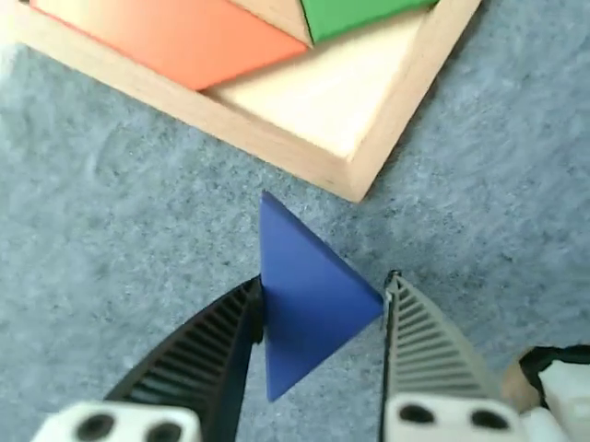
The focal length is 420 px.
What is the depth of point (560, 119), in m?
0.130
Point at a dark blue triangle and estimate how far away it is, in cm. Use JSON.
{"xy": [318, 301], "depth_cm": 12.0}
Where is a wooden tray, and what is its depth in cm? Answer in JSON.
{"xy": [324, 114], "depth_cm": 12.8}
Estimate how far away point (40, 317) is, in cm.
16.4
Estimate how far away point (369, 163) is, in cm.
13.0
